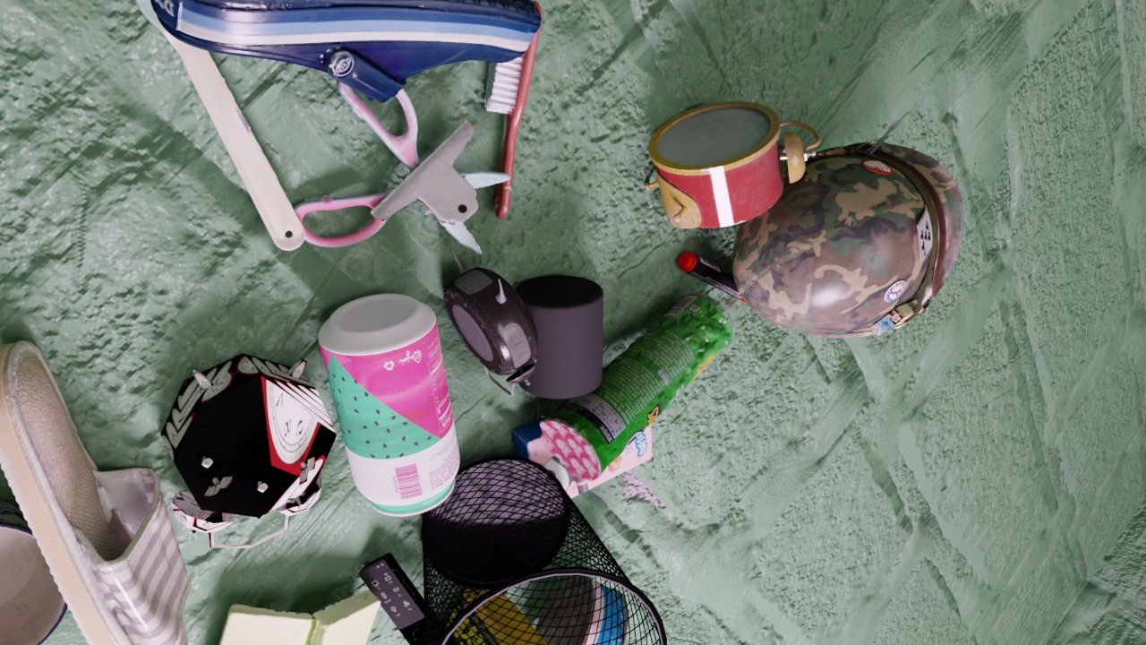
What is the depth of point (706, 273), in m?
0.875
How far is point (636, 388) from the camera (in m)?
0.761
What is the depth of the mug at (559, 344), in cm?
74.9
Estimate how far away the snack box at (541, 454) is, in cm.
83.7
